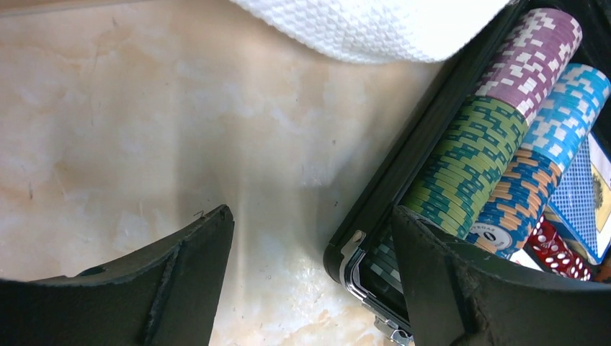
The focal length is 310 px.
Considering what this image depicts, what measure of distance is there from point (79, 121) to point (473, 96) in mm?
190

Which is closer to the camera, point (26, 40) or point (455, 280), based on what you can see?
point (455, 280)

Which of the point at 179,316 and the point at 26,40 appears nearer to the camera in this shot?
the point at 179,316

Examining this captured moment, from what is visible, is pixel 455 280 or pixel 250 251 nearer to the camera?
pixel 455 280

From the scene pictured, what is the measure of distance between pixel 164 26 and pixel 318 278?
148mm

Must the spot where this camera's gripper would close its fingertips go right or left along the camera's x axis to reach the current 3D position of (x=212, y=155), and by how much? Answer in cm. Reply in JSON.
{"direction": "left", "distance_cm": 4.7}

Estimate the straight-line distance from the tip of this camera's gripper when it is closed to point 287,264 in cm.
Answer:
3.8

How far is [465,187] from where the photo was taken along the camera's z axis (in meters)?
0.151

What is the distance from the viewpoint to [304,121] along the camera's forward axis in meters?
0.166

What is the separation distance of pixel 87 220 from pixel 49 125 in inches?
1.65

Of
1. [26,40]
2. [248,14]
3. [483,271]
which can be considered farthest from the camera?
[248,14]

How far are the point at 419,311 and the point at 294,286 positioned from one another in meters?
0.079

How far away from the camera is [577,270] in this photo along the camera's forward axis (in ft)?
0.726

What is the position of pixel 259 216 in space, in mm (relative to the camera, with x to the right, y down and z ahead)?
(-26, 22, 161)

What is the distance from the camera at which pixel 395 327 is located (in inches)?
6.02

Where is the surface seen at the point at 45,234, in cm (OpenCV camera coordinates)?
(-11.0, 2.6, 12.8)

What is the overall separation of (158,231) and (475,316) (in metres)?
0.130

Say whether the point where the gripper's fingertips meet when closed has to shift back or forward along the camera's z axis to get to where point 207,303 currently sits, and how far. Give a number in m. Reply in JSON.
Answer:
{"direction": "back", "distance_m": 0.035}

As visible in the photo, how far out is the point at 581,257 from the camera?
224 mm

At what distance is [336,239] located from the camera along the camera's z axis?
0.558 ft

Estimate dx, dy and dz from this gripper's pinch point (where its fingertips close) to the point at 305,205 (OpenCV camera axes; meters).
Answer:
(-0.003, -0.002, 0.021)

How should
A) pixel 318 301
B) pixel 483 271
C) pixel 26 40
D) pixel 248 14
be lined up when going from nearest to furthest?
1. pixel 483 271
2. pixel 26 40
3. pixel 248 14
4. pixel 318 301

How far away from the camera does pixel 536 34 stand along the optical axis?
0.170m

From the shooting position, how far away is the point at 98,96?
0.131 m

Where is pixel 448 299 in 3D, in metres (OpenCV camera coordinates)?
(0.039, 0.035, 0.086)

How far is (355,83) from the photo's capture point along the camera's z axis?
176mm

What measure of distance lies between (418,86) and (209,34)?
12.4 cm
